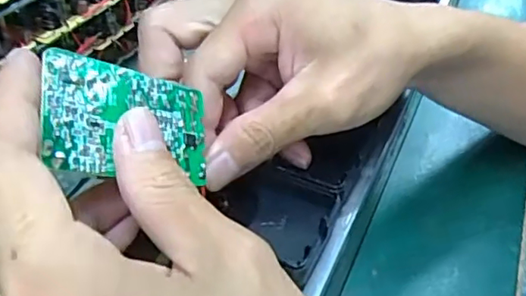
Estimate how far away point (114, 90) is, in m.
0.180
